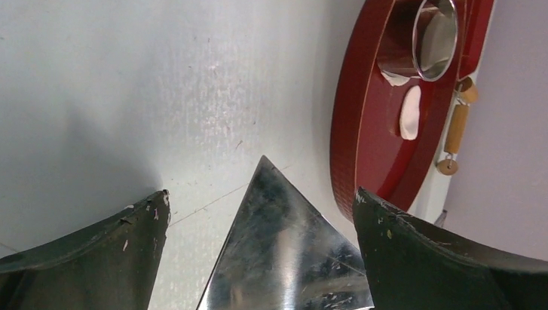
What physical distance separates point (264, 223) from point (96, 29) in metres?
0.150

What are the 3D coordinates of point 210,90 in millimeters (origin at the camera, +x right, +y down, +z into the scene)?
(-31, -31, 156)

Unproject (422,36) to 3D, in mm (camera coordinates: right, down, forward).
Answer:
(126, -101, 280)

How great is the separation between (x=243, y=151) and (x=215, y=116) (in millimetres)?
32

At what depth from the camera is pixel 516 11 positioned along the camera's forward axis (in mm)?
714

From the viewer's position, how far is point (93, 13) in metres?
0.108

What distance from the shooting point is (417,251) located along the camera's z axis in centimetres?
8.6

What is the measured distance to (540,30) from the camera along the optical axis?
2.294ft

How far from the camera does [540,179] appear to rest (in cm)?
75.9

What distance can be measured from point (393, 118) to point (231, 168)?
242 millimetres

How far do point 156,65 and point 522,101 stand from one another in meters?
0.868

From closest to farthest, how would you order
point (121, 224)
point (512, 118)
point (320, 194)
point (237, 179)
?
point (121, 224), point (237, 179), point (320, 194), point (512, 118)

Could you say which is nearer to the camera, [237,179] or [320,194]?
[237,179]

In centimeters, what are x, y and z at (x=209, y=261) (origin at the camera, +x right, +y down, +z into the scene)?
(-3.8, 6.2, 18.7)

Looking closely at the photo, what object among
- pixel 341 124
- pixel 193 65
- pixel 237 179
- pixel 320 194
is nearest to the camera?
pixel 193 65

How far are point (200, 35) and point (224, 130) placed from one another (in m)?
0.049

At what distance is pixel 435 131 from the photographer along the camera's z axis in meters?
0.465

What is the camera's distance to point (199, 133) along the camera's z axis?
0.517 ft

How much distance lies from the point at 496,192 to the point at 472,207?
67 millimetres

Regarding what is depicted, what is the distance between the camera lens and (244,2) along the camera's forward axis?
159 mm

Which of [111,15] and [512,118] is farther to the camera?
[512,118]

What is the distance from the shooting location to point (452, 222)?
90.3 cm

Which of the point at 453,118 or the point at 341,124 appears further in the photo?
the point at 453,118
